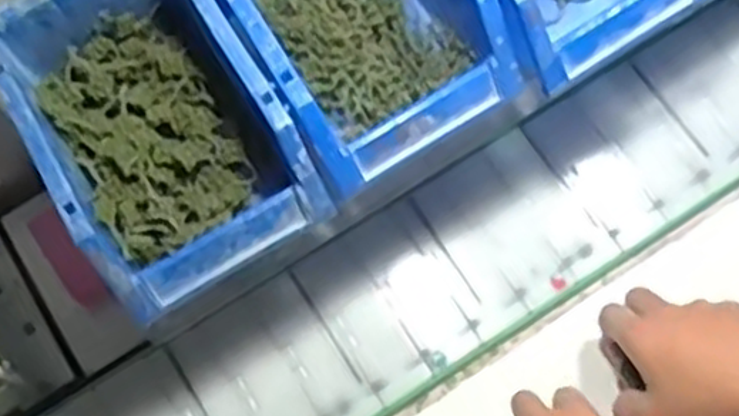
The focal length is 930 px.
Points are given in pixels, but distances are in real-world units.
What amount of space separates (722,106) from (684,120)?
0.03 meters

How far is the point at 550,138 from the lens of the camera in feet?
2.14

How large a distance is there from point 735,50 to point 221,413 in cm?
44.0

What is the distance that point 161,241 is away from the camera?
509mm

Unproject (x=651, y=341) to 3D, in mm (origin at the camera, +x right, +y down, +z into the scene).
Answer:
(163, 77, 537)

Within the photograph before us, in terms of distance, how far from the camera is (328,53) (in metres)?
0.53

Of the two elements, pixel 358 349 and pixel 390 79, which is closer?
pixel 390 79

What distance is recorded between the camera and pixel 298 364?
611 millimetres

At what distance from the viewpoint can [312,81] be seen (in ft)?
1.76

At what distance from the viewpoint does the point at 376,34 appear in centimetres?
54.1

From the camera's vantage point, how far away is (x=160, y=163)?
1.682ft

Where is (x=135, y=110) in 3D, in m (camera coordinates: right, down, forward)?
(-0.130, -0.054, 0.518)

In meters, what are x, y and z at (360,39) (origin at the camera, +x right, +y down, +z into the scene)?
(-0.005, -0.098, 0.538)

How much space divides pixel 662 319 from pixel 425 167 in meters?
0.17

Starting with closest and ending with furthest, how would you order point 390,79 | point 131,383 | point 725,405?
point 725,405 < point 390,79 < point 131,383

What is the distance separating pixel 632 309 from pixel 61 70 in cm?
36.8

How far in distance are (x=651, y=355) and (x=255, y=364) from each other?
0.821 feet

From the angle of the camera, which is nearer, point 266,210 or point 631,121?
point 266,210

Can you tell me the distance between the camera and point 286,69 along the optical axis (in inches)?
18.86

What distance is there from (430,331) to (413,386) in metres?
0.04

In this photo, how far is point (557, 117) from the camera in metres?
0.66

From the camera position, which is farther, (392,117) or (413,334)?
(413,334)

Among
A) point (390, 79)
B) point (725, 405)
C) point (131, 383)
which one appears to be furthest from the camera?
point (131, 383)
